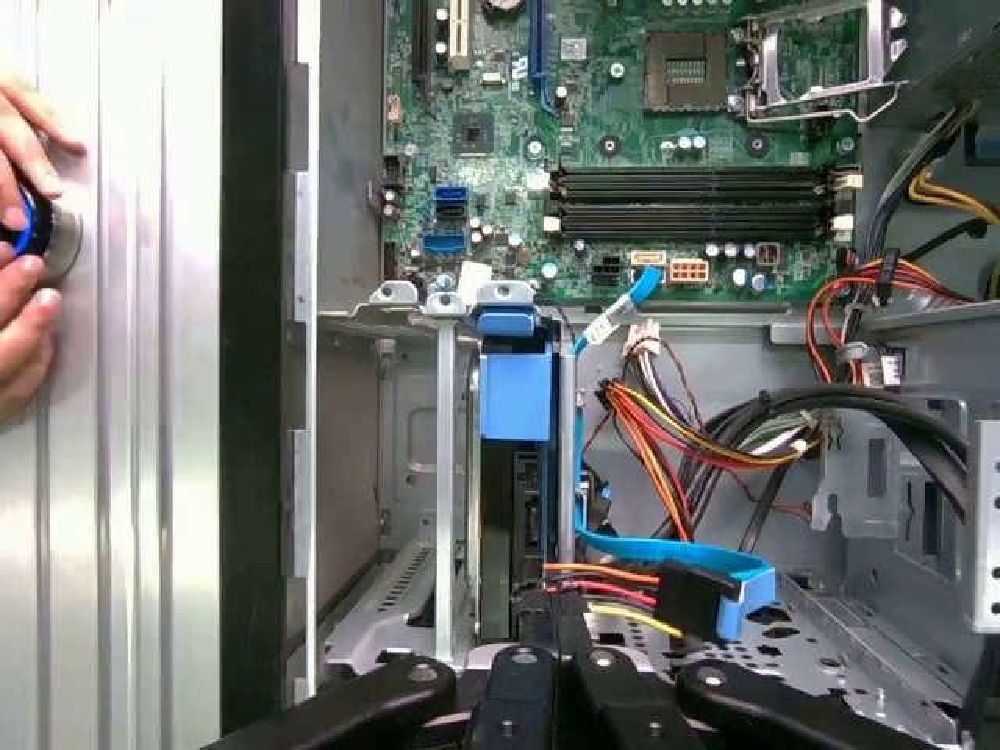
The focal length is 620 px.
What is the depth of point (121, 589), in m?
0.375
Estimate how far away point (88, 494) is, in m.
0.375
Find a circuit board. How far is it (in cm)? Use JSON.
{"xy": [636, 85], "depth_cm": 32.7}
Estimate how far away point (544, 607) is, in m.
0.148
